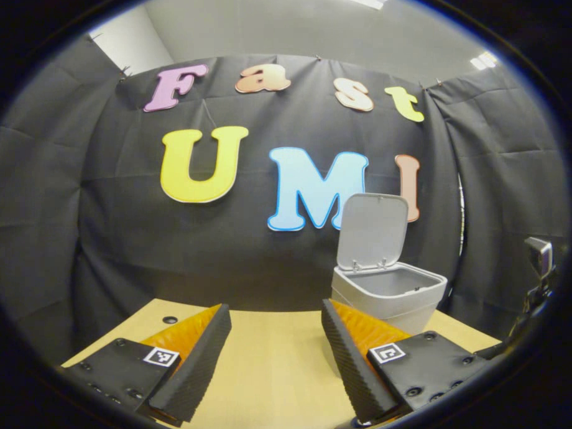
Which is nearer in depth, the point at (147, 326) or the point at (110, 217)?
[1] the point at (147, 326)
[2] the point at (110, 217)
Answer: 1
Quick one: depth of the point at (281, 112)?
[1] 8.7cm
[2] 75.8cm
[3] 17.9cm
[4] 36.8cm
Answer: 2
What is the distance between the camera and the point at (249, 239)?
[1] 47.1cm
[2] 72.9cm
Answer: 2
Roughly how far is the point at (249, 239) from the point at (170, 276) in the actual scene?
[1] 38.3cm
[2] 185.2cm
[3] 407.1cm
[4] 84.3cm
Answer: 1
